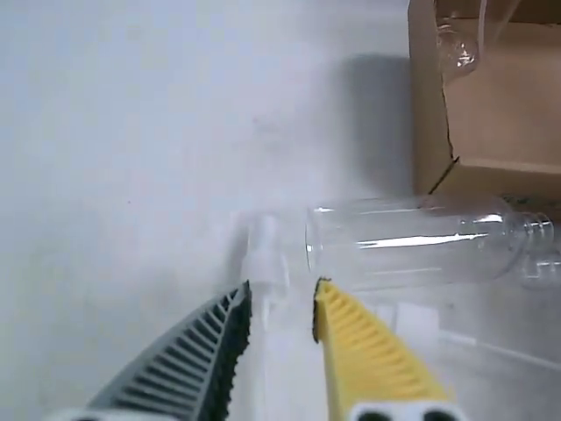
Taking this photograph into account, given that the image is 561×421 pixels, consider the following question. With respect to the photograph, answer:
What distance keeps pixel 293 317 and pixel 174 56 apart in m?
0.231

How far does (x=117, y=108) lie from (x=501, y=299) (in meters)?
0.274

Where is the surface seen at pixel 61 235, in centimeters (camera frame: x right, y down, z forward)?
(-12.7, 1.4, 22.8)

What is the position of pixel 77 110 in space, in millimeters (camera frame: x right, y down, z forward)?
(-147, -72, 286)

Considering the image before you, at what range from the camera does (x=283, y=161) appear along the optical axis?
0.254 meters

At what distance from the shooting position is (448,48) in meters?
0.292

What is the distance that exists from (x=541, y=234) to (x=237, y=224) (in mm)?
168

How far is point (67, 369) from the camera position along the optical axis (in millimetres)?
188

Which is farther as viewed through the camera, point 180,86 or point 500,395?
point 180,86

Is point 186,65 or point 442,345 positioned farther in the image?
point 186,65

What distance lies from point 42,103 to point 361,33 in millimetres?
252

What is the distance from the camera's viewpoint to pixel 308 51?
0.315m

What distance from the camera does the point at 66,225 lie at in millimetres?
232

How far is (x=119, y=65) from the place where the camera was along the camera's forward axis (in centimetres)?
31.4

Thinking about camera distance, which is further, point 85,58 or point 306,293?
point 85,58

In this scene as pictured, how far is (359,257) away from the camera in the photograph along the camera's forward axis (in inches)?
8.57

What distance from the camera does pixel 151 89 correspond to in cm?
29.7

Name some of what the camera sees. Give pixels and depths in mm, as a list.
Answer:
- bottle (412,241): 221 mm
- table (132,131): 274 mm
